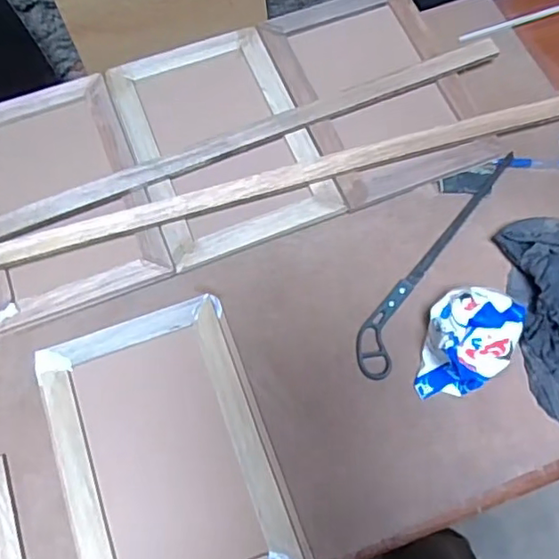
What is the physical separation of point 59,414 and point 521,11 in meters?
0.797

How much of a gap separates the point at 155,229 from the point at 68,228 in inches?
3.79

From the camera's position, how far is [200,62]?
0.782 metres

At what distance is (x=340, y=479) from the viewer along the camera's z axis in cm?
59.7

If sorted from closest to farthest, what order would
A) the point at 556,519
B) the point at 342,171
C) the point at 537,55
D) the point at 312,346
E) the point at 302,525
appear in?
the point at 302,525
the point at 312,346
the point at 342,171
the point at 537,55
the point at 556,519

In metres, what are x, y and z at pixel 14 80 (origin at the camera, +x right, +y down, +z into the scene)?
(-0.455, -0.342, 1.014)

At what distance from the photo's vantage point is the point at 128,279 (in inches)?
25.71

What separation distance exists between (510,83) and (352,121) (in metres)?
0.214

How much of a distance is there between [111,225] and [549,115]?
1.791 feet

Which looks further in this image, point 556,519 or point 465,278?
point 556,519

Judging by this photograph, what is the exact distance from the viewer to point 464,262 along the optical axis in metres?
0.677

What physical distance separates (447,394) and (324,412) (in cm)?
13.0

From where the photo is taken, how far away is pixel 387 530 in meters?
0.580

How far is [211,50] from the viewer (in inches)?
30.79

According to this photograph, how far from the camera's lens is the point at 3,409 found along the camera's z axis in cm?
61.9

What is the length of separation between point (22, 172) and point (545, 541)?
1252mm

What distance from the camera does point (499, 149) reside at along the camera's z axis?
723mm

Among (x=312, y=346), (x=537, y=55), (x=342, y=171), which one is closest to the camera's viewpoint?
(x=312, y=346)

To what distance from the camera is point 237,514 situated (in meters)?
0.644

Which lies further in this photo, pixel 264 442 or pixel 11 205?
pixel 11 205

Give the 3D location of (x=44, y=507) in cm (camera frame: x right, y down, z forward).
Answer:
(-23.0, 22.4, 57.8)

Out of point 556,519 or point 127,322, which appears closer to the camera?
point 127,322

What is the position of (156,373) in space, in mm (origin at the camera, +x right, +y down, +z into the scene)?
(-138, 105, 661)
